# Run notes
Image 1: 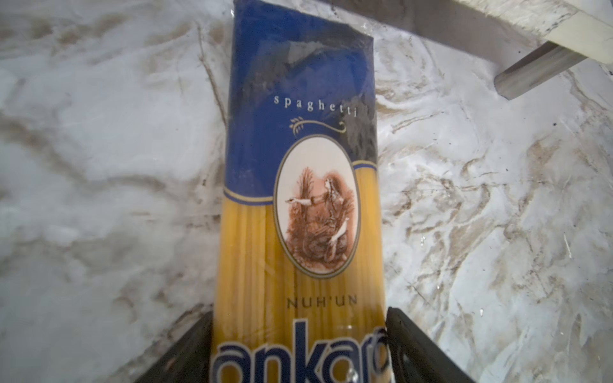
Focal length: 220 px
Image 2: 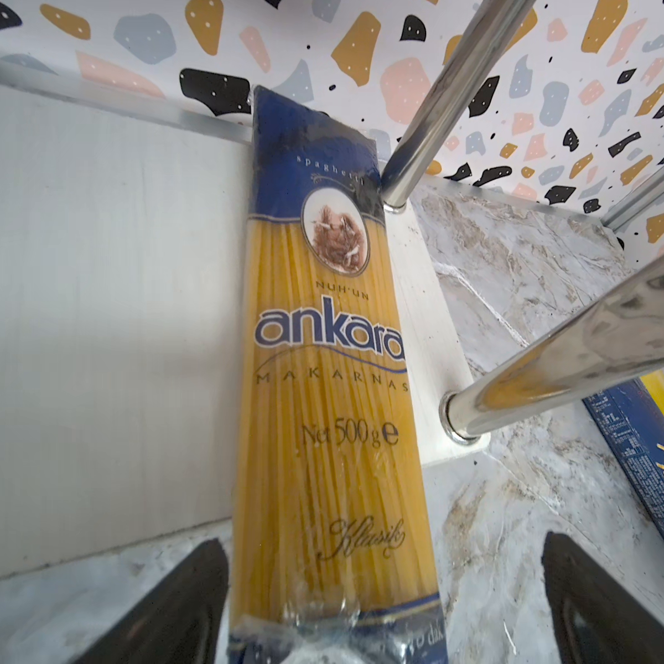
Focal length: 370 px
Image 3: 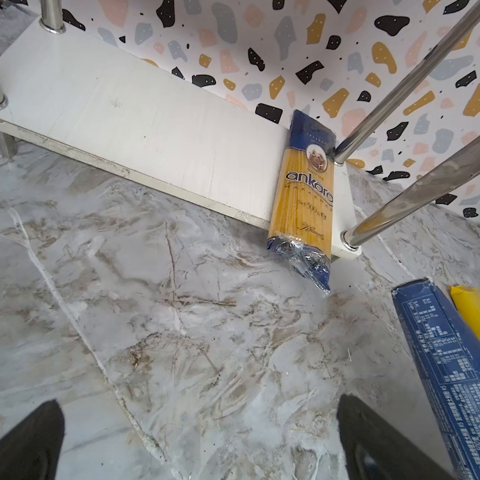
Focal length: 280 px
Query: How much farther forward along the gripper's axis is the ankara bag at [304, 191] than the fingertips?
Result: About 29.2 cm.
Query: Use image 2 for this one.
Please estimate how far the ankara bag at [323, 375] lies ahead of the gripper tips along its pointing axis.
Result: About 7.7 cm.
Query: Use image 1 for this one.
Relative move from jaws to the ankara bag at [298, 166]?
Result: Left: 0.1 cm, up: 5.9 cm, forward: 2.6 cm.
